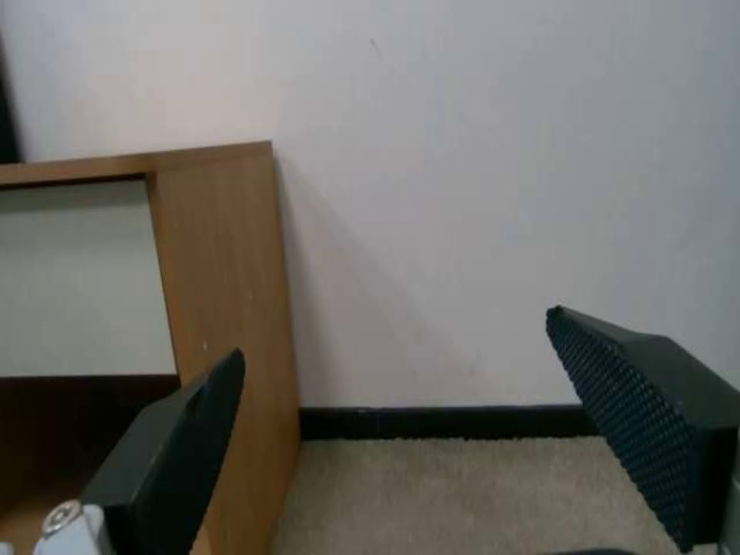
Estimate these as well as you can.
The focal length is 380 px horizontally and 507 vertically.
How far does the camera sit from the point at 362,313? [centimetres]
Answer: 69.5 centimetres
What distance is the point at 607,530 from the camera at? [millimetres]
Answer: 576 millimetres
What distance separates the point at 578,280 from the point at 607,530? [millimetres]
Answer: 298 millimetres
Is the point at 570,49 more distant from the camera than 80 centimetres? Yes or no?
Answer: no
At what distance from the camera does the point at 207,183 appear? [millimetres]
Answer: 427 millimetres
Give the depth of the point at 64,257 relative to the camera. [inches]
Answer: 13.9 inches
